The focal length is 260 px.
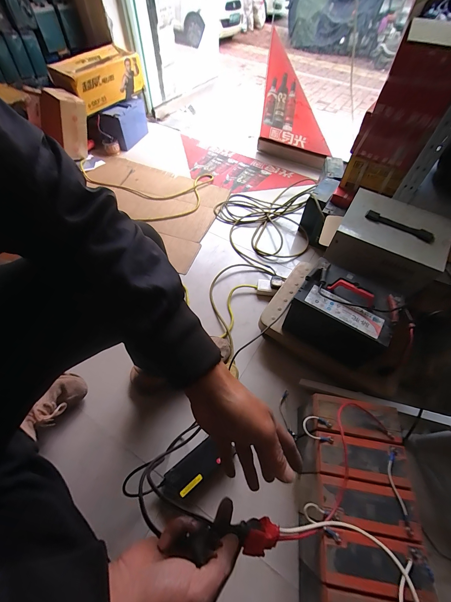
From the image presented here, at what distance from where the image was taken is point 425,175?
2.475ft

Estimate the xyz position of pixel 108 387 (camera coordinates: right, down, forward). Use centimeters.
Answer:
(-33.8, 25.0, 74.1)

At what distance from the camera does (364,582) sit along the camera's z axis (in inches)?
16.50

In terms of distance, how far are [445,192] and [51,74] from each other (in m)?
1.638

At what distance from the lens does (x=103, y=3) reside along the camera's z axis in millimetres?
1172

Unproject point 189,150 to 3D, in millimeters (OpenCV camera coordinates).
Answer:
(-202, -856, 1459)

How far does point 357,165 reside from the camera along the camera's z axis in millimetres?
890

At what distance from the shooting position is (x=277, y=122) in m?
1.296

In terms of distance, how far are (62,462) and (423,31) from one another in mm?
1203

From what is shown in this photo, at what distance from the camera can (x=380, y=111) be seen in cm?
73.9

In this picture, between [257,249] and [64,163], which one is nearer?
[64,163]

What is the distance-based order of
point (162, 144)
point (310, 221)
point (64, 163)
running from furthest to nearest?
point (162, 144) > point (310, 221) > point (64, 163)

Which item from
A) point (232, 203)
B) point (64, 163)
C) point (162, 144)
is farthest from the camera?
point (162, 144)

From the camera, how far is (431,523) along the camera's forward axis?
1.901 ft

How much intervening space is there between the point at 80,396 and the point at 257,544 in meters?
0.577

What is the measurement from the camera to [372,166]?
2.828 ft

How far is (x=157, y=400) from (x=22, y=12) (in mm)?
1694

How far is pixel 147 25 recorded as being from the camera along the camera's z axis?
1.408 m

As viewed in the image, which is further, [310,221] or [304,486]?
[310,221]

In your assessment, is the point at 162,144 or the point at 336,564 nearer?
the point at 336,564

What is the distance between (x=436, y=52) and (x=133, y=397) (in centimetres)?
109.7

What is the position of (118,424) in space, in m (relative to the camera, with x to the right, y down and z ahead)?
(-0.290, 0.335, 0.698)

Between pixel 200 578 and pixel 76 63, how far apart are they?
1760mm
